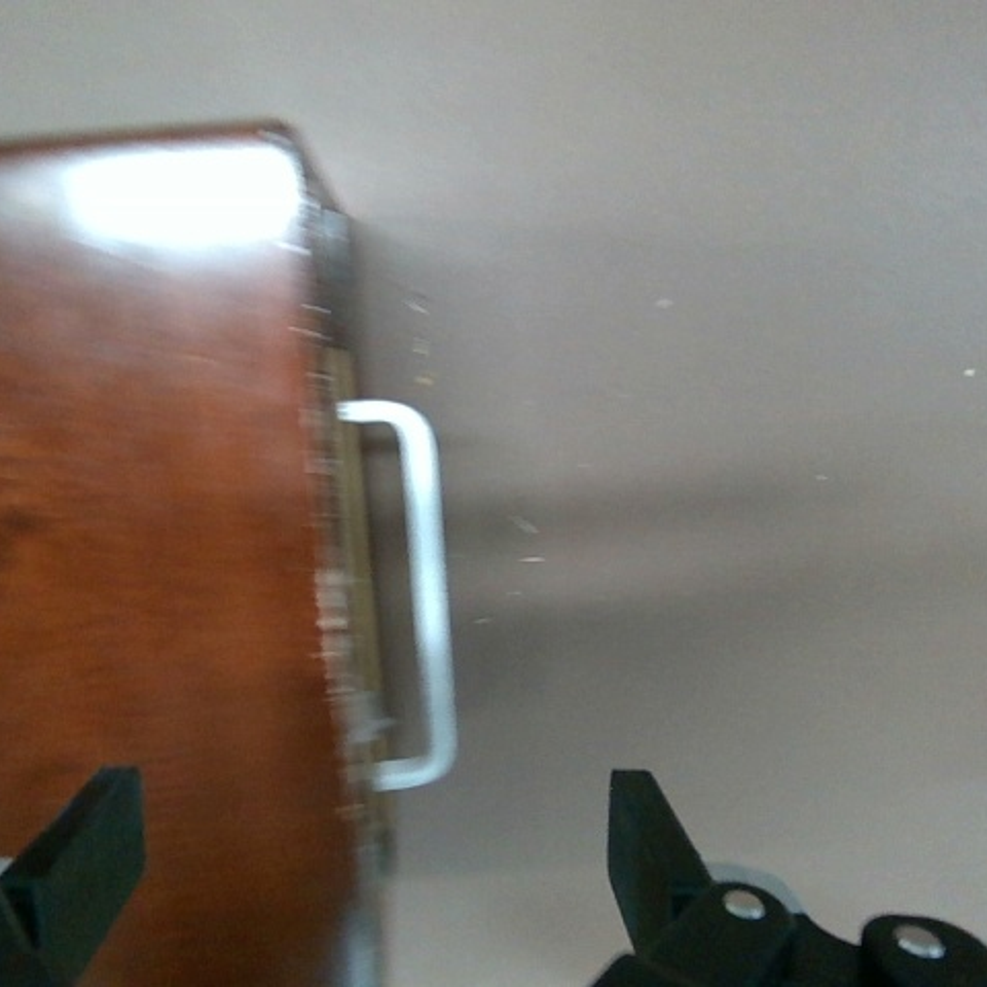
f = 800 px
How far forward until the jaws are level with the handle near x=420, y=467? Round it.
7 in
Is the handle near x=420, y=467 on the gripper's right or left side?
right
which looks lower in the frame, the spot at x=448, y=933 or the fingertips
the spot at x=448, y=933
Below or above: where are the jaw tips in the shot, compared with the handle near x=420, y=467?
below
